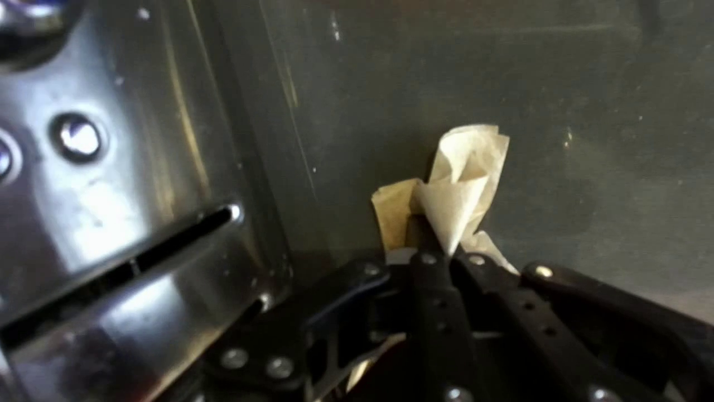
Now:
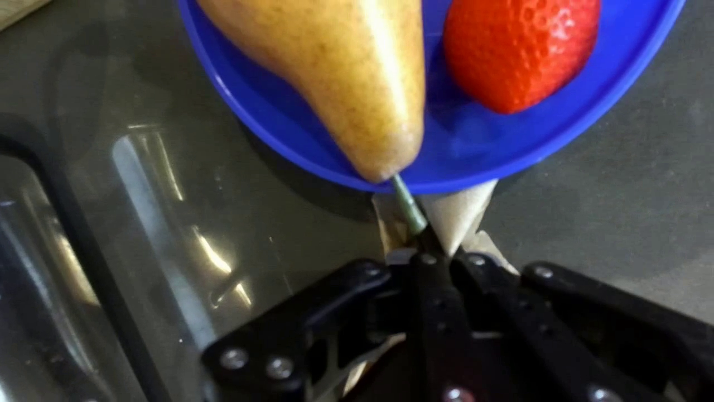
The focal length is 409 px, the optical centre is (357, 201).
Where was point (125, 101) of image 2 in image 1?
out of view
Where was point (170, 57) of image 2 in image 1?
out of view
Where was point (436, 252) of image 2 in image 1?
on the gripper
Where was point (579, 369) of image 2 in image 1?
on the gripper
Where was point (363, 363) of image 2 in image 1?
moved
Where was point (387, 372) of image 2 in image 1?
on the gripper
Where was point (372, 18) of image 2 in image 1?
out of view
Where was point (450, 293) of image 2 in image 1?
on the gripper
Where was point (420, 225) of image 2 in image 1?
moved
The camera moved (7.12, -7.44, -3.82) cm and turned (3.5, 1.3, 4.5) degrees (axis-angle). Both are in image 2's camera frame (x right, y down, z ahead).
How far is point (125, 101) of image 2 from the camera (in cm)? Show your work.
In image 1: out of view, so can't triangulate
Depth by eye ≈ 19.0 cm
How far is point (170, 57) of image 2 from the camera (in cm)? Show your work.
In image 1: out of view, so can't triangulate
Depth by eye ≈ 18.0 cm
